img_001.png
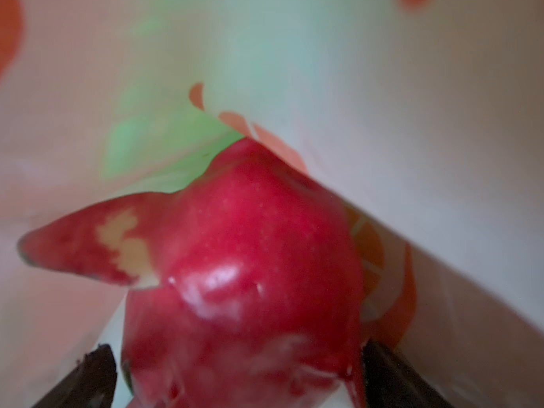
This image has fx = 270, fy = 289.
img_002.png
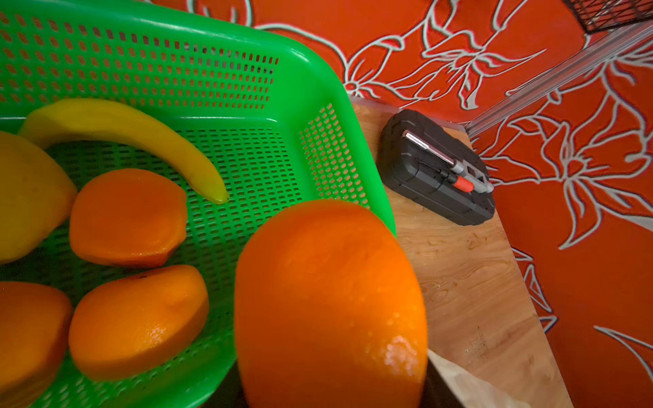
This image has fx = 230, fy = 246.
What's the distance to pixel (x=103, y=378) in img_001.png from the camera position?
7.9 centimeters.
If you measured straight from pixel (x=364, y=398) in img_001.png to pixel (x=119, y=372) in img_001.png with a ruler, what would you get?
8.5 centimeters.
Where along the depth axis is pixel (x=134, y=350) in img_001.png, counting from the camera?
8.2 centimeters.
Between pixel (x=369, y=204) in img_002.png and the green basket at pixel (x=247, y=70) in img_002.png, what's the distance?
19.0 centimeters.
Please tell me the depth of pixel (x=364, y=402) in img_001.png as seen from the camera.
9.2 centimeters.
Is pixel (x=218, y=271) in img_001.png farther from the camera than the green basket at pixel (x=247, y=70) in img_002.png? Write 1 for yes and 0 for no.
0
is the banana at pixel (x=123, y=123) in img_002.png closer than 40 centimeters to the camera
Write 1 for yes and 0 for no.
1
